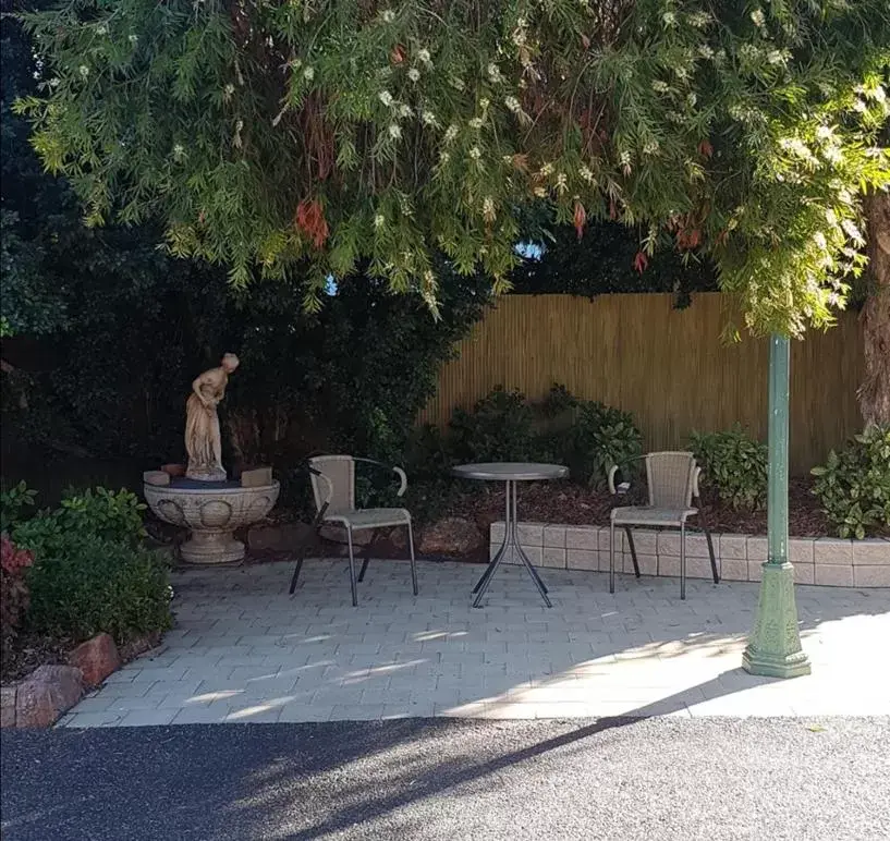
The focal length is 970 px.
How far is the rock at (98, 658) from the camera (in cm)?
462.9
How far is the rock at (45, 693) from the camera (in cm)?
418.0
